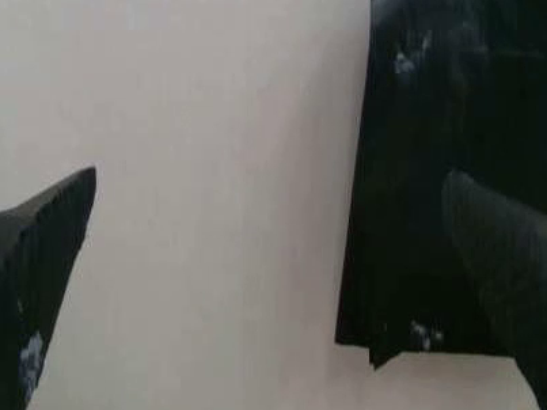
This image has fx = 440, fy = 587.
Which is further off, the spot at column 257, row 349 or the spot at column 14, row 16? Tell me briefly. The spot at column 257, row 349 lies farther out.
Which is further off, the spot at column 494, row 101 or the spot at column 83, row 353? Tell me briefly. The spot at column 83, row 353 lies farther out.
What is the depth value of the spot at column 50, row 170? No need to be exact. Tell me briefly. About 47 cm.
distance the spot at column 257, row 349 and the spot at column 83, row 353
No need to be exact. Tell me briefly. Straight line: 22 cm.
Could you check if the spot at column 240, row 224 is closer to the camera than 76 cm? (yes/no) Yes.
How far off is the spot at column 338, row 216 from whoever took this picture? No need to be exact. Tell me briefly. 51 cm, roughly.
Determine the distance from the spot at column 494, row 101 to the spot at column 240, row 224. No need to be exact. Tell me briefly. Around 27 cm.
